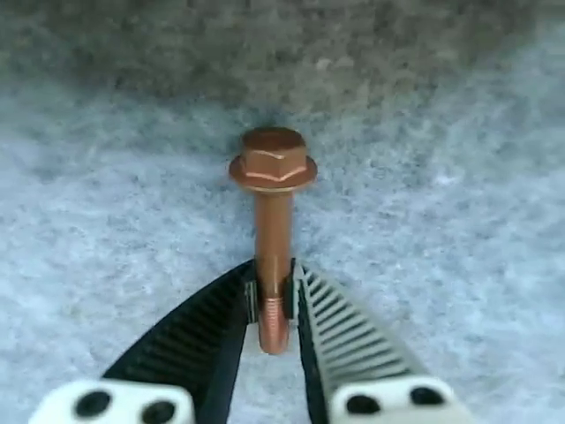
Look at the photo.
Now find how far the spot at pixel (342, 191) is from the spot at pixel (375, 395). Measure in meters.
The distance is about 0.051 m.
what is distance of the spot at pixel (63, 93) to the camera
Measure in meters.
Its depth is about 0.093 m.
Is the copper bolt seen at (272, 213) less than 0.2 m from the camera?
yes
Distance from camera: which is greater, the spot at pixel (338, 57) or the spot at pixel (113, 212)?
The more distant is the spot at pixel (113, 212).
What is the true 3D distance from the copper bolt seen at (272, 213) to the spot at pixel (338, 57), in meters?
They're about 0.039 m apart.
closer to camera: the spot at pixel (375, 395) or the spot at pixel (87, 369)?
Should be the spot at pixel (375, 395).
